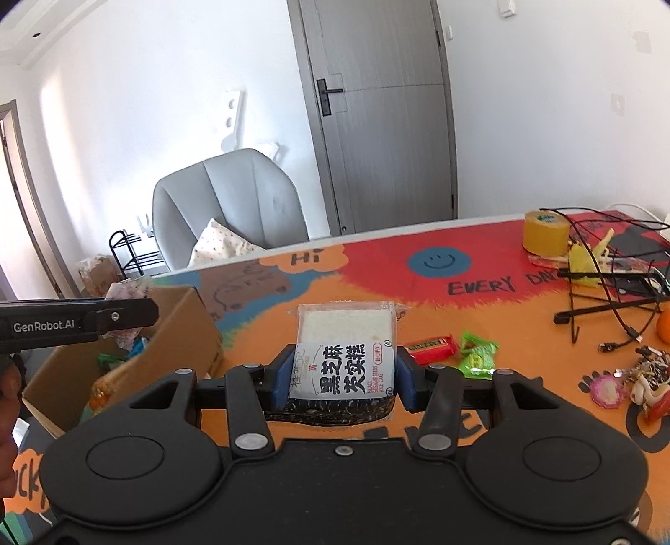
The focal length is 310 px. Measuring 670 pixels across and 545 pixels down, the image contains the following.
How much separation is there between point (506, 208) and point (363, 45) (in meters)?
1.252

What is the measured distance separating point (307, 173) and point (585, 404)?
1919 mm

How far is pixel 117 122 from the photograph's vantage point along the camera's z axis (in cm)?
158.9

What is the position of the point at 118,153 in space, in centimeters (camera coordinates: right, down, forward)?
(-164.2, -89.5, 171.1)

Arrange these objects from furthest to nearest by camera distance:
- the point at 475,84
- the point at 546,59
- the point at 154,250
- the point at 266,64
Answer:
the point at 154,250, the point at 266,64, the point at 475,84, the point at 546,59

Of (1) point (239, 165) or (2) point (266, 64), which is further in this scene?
(2) point (266, 64)

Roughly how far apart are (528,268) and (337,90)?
168.0 centimetres

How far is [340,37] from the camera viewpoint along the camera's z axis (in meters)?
1.458

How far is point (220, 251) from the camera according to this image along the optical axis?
0.894 metres

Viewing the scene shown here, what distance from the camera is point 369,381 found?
0.116m

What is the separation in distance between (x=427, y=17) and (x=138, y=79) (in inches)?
75.43

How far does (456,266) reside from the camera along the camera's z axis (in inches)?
17.50

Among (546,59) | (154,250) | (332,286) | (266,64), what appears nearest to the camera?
(332,286)

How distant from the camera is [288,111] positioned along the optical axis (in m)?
1.694

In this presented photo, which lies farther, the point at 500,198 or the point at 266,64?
the point at 266,64

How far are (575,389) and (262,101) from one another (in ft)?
6.493

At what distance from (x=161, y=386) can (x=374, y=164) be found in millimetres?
1975

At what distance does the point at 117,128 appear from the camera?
1612mm

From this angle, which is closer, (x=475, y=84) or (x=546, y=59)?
(x=546, y=59)

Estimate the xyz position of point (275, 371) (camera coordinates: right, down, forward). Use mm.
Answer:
(-24, 33, 103)

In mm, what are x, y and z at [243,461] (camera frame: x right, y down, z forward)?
(-19, 36, 50)

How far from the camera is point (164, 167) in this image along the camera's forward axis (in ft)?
5.932

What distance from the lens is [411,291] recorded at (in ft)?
1.347
